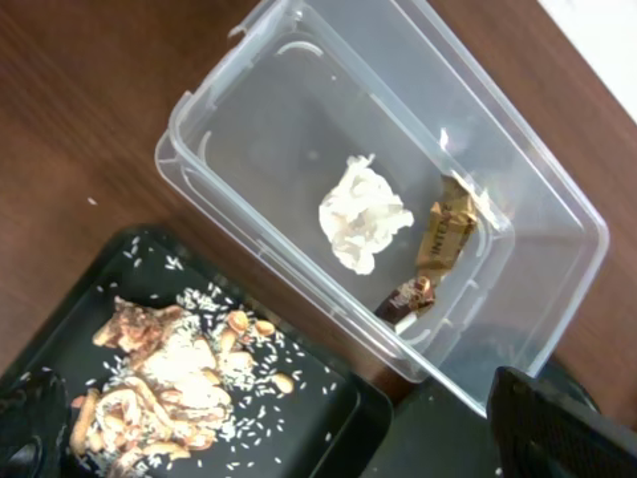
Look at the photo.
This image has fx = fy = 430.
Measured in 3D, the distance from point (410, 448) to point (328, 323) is 15.5 centimeters.
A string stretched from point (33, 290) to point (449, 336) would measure 36.1 centimeters.
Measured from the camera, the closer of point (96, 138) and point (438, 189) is point (96, 138).
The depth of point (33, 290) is 29.0 centimeters.
